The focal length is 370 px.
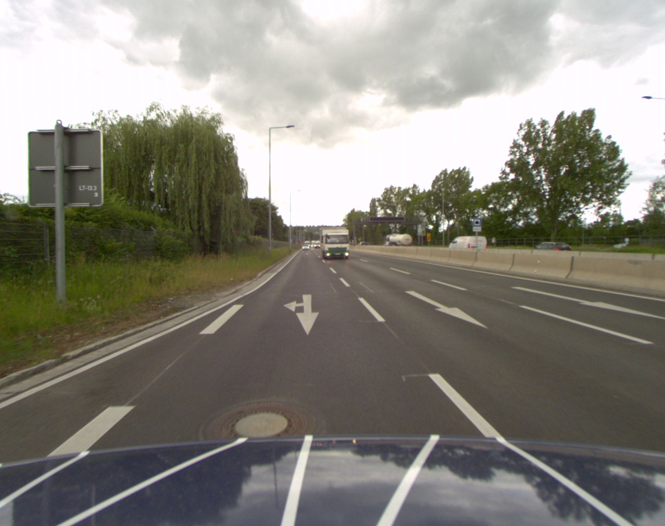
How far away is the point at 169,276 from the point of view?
13.0 m

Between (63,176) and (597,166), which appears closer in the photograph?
(63,176)

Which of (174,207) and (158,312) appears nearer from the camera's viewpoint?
(158,312)

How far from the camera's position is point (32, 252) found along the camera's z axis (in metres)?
10.9

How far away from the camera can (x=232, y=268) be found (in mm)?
18664

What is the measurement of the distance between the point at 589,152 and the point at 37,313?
179 feet

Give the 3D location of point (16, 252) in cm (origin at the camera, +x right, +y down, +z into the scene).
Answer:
(-827, -28, 921)

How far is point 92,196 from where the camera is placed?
26.7 feet

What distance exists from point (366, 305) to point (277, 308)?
7.62ft

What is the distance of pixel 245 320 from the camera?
8.25 meters

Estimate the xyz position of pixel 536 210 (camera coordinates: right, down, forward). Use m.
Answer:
(29.97, -7.81, 57.12)

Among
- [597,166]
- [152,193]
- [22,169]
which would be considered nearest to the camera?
[22,169]

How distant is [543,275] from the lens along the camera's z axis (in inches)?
550

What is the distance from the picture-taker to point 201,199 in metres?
23.8

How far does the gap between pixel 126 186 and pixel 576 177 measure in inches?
1904

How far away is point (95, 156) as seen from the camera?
8.09 m

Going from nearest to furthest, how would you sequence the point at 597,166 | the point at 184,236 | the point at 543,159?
the point at 184,236
the point at 597,166
the point at 543,159

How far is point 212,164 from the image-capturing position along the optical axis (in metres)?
22.8

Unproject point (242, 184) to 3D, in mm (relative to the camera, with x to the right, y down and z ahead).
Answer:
(-6661, -5734, 26439)

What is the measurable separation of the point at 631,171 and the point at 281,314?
5462 centimetres

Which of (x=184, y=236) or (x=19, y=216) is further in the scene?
(x=184, y=236)

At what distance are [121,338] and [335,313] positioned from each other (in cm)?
440

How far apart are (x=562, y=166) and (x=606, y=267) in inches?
1641
